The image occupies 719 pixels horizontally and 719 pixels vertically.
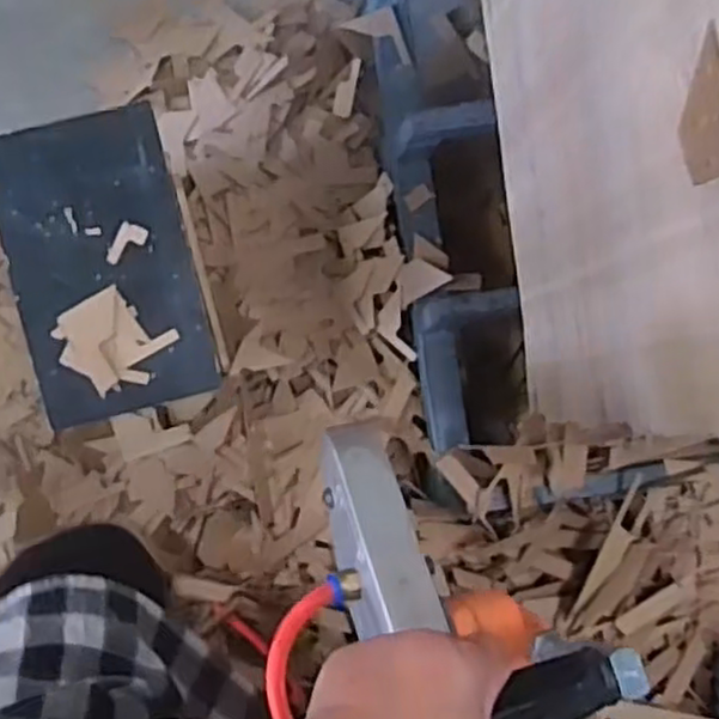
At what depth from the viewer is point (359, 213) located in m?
1.239

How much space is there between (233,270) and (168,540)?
38.4cm

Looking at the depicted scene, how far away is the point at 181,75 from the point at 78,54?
0.537 ft

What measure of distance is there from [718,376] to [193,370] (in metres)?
0.586

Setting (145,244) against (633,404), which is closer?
(633,404)

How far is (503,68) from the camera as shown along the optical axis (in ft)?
3.371

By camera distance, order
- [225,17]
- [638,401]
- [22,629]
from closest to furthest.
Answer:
[22,629] < [638,401] < [225,17]

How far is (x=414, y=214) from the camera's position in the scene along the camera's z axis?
1.194 m

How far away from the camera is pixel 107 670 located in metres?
0.571

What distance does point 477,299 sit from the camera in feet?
3.496

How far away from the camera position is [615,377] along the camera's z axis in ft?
2.613

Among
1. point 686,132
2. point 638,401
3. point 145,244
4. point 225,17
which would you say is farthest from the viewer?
point 225,17

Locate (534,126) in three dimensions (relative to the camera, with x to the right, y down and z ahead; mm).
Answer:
(182, -247, 940)

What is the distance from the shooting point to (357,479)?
489 mm

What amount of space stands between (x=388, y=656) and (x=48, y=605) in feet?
1.100

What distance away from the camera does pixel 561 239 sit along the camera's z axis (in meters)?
0.898

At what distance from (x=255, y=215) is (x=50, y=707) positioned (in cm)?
83.0

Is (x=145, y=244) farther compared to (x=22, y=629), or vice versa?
(x=145, y=244)

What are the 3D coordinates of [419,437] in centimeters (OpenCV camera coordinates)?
(7.9, 10.9, 120.0)

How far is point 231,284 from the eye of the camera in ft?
3.837

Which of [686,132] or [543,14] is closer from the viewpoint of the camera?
[686,132]

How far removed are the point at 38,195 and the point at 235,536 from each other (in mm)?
511

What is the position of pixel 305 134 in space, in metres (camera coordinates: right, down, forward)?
(-0.084, -0.330, 1.269)
